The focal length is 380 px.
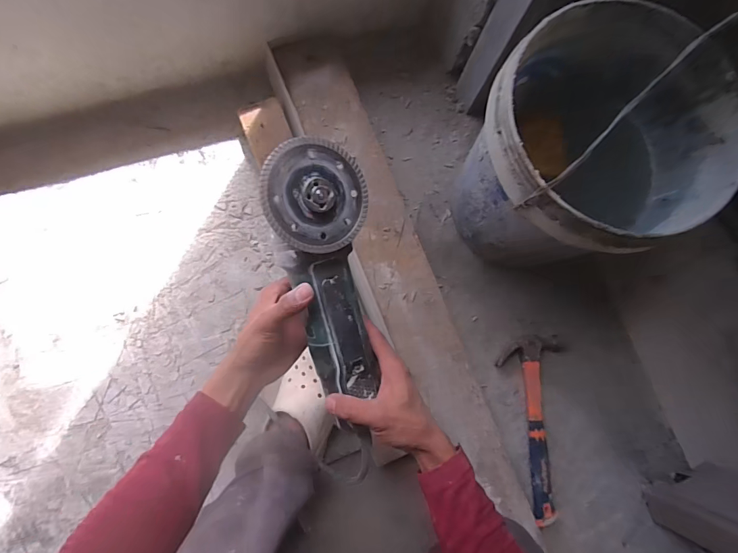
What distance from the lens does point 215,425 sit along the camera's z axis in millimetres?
366

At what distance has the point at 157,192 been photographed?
2.249 feet

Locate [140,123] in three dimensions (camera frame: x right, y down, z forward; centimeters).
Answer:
(-42.2, -28.3, 72.7)

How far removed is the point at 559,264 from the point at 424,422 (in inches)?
19.74

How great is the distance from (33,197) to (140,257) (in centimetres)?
19.2

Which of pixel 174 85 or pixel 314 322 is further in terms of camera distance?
pixel 174 85

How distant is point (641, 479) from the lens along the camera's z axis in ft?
2.314

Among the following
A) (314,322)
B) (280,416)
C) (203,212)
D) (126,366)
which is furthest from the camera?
(203,212)

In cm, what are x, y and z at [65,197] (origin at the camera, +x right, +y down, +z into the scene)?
(-50.8, -13.1, 65.4)

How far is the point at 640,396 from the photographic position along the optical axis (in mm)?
731

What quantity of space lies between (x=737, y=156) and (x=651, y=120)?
5.79 inches

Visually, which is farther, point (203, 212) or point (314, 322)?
point (203, 212)

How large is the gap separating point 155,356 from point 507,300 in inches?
25.38

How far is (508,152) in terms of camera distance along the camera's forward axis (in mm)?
449

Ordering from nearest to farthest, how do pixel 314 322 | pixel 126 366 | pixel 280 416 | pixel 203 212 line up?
pixel 314 322 < pixel 280 416 < pixel 126 366 < pixel 203 212

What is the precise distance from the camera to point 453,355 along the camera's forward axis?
0.649 metres

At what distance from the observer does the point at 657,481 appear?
2.293 feet

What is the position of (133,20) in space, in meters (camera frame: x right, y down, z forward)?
(-0.347, -0.377, 0.585)

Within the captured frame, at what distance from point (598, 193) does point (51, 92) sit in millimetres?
909

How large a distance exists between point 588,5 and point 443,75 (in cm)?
36.0

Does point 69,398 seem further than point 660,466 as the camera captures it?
No

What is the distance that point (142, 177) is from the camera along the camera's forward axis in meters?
0.683

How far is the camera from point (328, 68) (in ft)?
2.295
